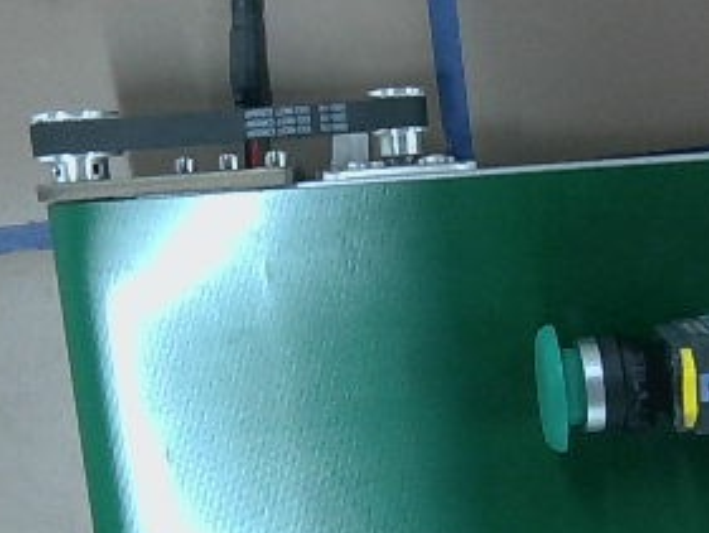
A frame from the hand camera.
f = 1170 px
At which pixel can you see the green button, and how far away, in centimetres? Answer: 664,375, 33.4 centimeters
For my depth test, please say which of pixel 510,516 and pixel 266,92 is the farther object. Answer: Pixel 266,92
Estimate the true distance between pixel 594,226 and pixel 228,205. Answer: Approx. 11.2 centimeters
